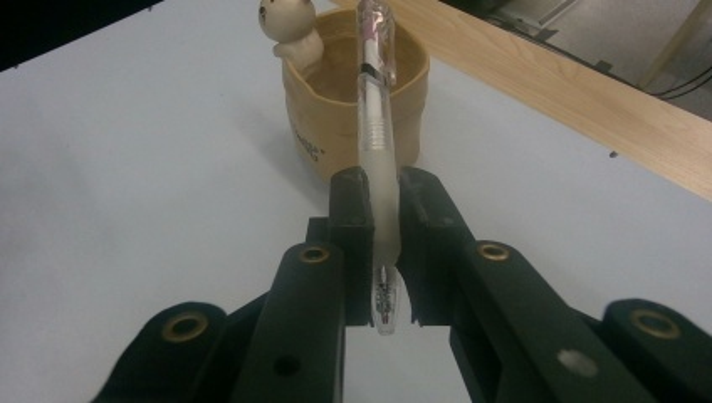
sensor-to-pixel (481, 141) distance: 24.9 cm
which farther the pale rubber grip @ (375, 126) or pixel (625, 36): pixel (625, 36)
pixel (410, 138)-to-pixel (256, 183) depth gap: 3.7 cm
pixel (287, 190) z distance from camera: 23.1 cm
